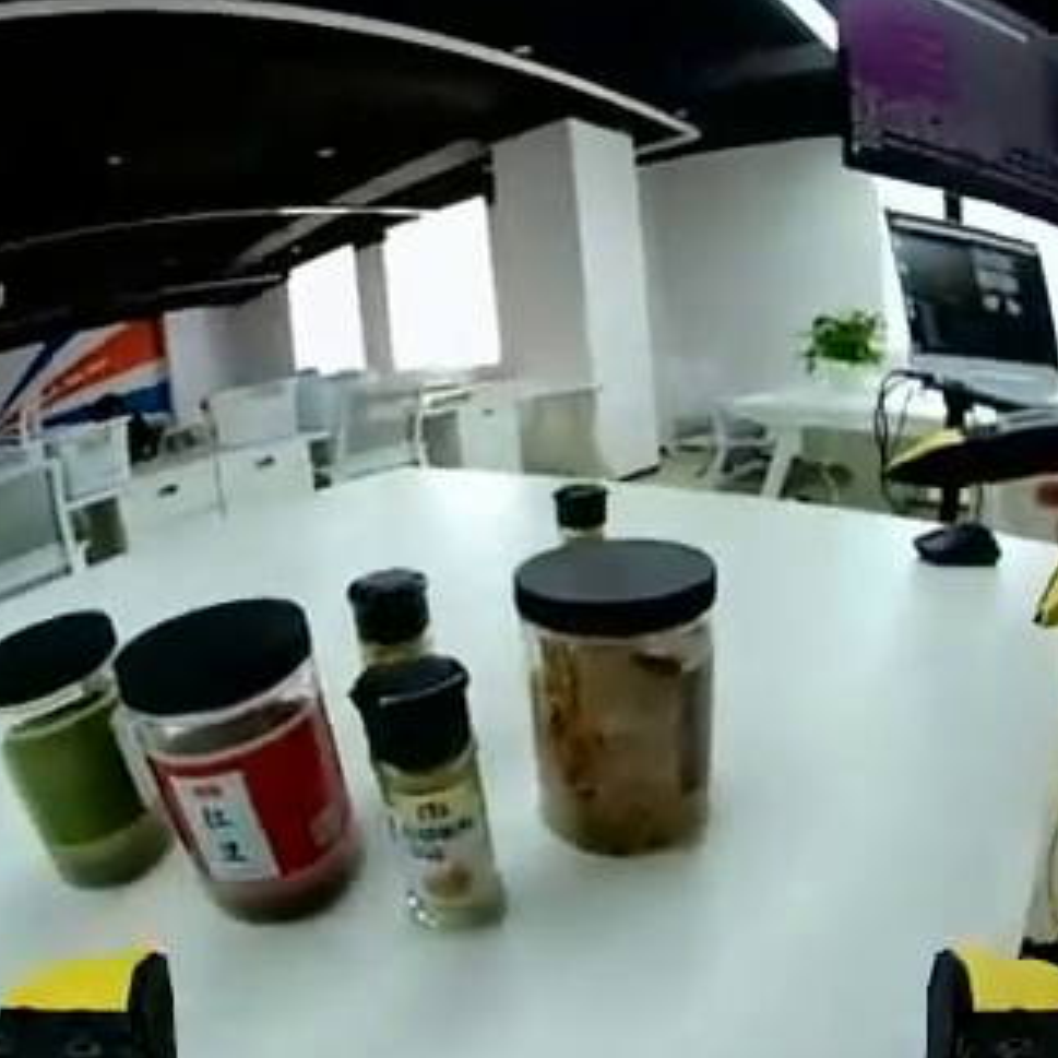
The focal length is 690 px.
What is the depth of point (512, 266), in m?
4.217
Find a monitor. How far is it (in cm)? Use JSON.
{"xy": [977, 316], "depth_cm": 79.2}
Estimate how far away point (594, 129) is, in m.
3.658
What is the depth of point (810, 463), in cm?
252.9
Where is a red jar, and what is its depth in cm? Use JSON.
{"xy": [221, 682], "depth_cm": 22.8}
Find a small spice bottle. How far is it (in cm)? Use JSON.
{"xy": [417, 725], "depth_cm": 22.7}
